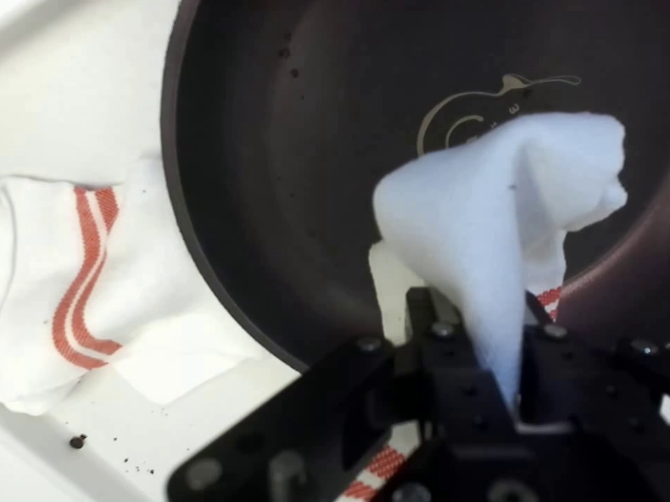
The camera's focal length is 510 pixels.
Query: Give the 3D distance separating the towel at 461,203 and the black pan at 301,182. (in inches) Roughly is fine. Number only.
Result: 7
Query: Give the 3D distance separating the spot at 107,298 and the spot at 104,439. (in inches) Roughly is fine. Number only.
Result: 7
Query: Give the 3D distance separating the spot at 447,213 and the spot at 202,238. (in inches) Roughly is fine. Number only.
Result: 7
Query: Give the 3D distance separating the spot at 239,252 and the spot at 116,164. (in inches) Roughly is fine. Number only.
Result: 3
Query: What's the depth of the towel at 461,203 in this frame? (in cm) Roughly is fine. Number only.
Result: 13
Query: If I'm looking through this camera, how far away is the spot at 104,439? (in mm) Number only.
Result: 411
